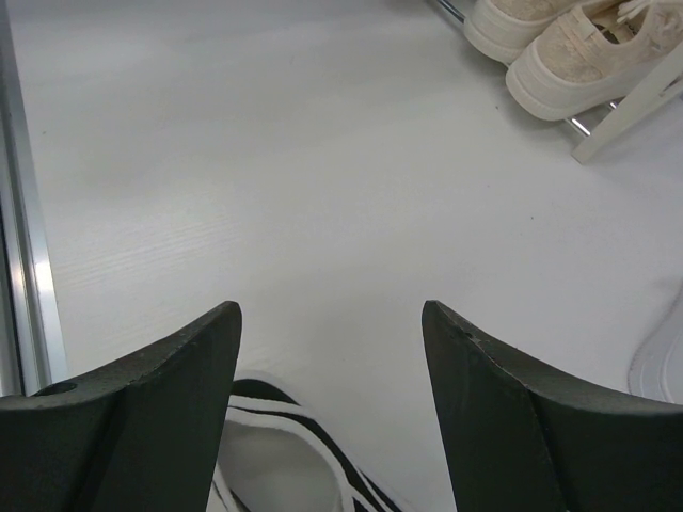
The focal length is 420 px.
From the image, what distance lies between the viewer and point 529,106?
0.413 metres

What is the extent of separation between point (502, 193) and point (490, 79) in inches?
6.14

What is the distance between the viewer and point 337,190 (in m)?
0.391

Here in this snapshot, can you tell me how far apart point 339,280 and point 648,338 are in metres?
0.278

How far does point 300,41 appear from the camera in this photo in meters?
0.464

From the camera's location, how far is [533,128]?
0.453 metres

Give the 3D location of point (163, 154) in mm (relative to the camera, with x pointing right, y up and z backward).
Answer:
(-164, 97, -384)

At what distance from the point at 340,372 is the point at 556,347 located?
0.187 m

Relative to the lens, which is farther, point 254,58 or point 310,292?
point 254,58

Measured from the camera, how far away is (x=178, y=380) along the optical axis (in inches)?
3.57

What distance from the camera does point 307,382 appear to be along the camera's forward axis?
0.318 metres

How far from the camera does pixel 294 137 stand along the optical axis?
409 millimetres

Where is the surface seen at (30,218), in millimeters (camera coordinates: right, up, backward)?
(-259, 34, -344)

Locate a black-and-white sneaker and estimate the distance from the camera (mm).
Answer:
(280, 453), 296 mm

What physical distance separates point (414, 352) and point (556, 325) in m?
0.132

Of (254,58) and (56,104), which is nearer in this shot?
(56,104)

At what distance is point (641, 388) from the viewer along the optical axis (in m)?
0.336

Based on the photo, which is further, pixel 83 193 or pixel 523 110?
pixel 523 110
